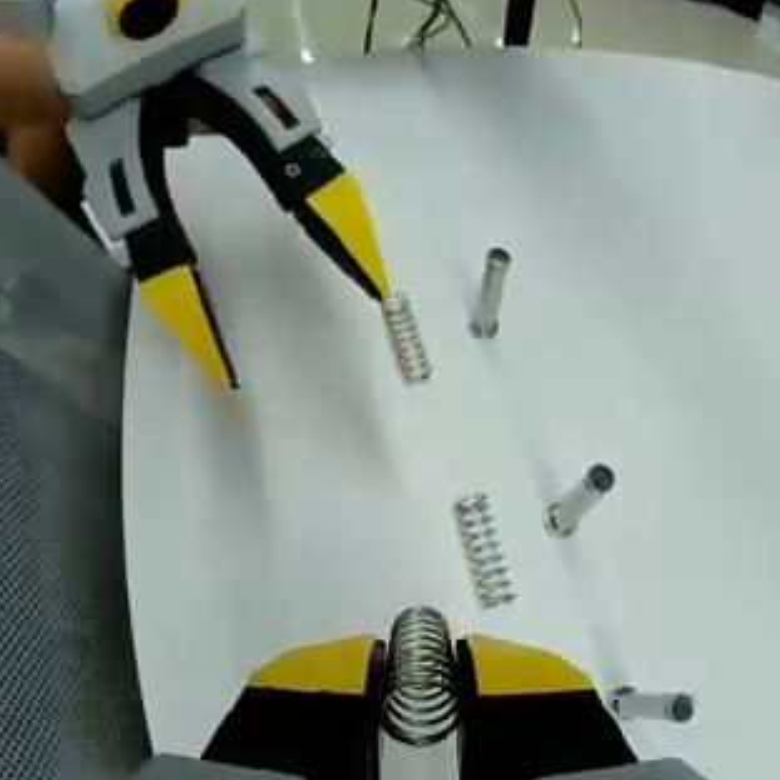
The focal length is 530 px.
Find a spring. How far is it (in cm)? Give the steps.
Location: (472, 512)
Edges: (466, 494), (499, 605)
Size in pixels = √((499 − 466)² + (605 − 494)²) = 116 px
True size ≈ 5.3 cm
Distance = focal length × true size ÷ size in pixels = 530 × 5.3 ÷ 116 = 24.2 cm
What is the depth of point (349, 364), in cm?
28.4
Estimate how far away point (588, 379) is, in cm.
28.0
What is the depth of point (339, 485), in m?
0.251
